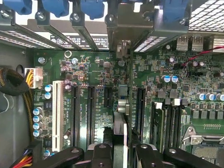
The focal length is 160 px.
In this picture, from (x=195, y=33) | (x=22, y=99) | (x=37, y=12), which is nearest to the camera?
(x=37, y=12)

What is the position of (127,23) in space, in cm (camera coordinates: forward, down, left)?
(9.5, -3.6, -0.9)

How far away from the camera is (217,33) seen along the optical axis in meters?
0.165

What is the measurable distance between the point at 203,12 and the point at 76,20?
0.293 feet

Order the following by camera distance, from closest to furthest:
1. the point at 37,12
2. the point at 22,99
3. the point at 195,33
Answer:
the point at 37,12 < the point at 195,33 < the point at 22,99

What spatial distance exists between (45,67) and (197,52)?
0.621 ft

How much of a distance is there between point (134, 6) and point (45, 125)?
0.179 metres

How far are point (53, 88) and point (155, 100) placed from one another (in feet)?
0.411

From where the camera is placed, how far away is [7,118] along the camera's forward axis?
16.7cm

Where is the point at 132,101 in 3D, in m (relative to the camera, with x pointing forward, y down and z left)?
(0.204, 0.022, -0.026)

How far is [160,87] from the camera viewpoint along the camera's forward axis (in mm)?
204

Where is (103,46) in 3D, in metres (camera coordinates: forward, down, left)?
(0.180, -0.041, 0.009)

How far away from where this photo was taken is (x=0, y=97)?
156 mm

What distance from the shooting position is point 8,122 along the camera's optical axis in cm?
16.9

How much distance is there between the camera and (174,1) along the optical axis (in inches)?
3.07

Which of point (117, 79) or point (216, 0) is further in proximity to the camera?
point (117, 79)

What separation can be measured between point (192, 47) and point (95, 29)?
0.428 feet

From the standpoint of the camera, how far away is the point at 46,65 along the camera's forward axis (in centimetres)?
20.2

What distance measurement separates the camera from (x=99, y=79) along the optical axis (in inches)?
8.03

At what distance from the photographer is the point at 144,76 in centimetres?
20.4

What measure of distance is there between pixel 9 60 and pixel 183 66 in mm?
188

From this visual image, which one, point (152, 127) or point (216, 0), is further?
point (152, 127)

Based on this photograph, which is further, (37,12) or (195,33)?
(195,33)
